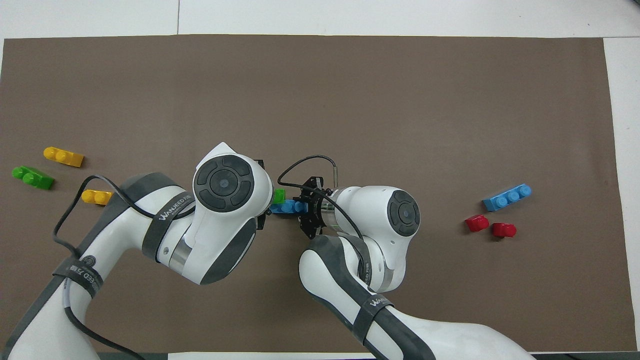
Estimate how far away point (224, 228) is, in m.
0.412
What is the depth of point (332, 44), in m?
0.895
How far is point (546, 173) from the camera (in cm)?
85.5
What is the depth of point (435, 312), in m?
0.822
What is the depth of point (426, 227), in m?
0.846
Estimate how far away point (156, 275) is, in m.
0.819
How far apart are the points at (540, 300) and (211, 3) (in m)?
1.123
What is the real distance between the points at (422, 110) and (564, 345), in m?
0.656
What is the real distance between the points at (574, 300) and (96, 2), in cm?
143.4
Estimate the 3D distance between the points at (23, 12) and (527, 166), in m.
1.383
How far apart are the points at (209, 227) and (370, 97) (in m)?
0.606
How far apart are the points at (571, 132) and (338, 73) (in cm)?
61.6
